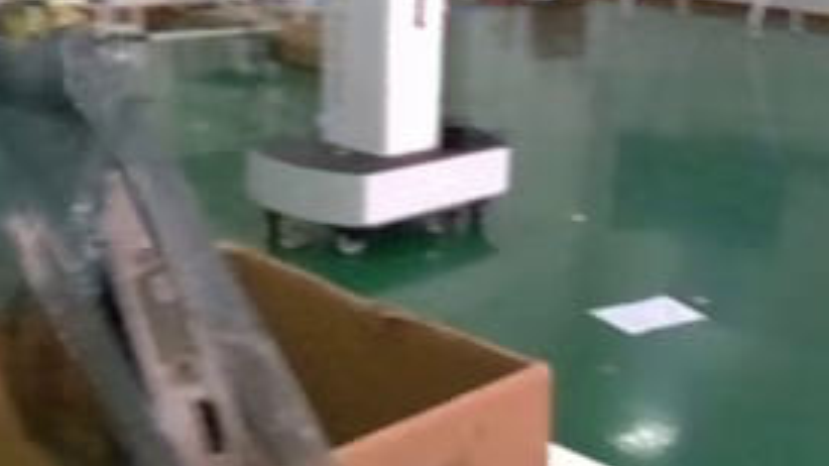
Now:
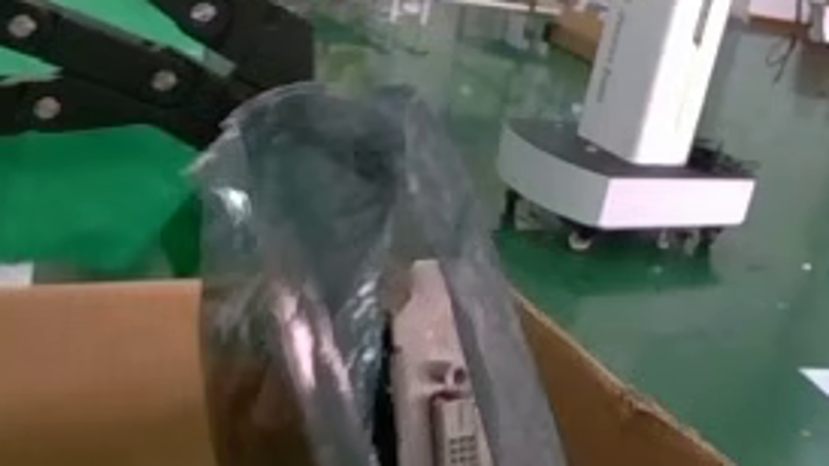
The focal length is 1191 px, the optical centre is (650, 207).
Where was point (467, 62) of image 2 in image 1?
[195, 98]
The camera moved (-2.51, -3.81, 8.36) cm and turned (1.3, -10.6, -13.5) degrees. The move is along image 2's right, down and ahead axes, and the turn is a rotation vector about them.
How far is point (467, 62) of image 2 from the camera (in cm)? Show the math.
Match in image 1: (195, 98)
Lens distortion: small
With the camera's turn undone = (195, 98) rotated by (-1.3, 10.6, 13.5) degrees = (465, 57)
Disparity in y = 57 - 62 = -5 px, too small to triangulate
Depth ≈ 523.8 cm
